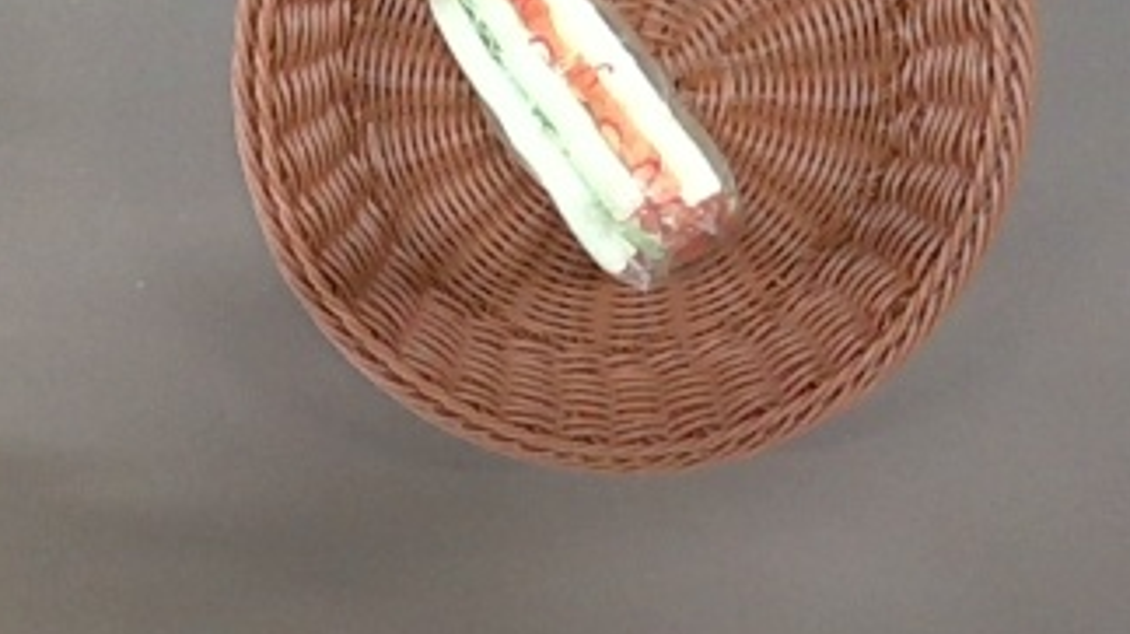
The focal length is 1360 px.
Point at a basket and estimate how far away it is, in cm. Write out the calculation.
Position in the image: (344, 124)
Opposite edges: (232, 59), (1033, 59)
Size in the image = 1033 - 232 = 801 px
Physical size ≈ 29.0 cm
Distance = focal length × physical size / size in the image = 1360 × 29.0 / 801 = 49.2 cm
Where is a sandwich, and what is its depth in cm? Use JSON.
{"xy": [585, 89], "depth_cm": 45.9}
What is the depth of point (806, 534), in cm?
61.7
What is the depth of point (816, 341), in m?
0.548
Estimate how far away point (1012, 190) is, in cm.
50.6
